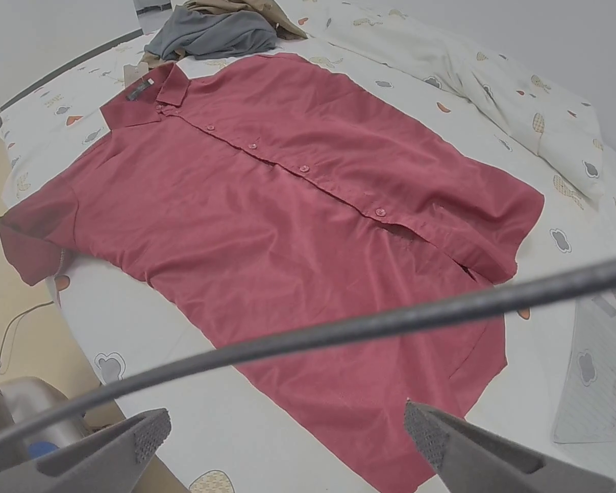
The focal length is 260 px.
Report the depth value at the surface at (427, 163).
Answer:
About 32.1 centimetres from the camera.
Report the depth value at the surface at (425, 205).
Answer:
About 29.5 centimetres from the camera.
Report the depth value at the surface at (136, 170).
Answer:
About 31.3 centimetres from the camera.
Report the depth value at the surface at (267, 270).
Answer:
About 24.0 centimetres from the camera.
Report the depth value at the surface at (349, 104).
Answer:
About 41.2 centimetres from the camera.
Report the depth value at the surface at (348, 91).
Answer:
About 41.1 centimetres from the camera.
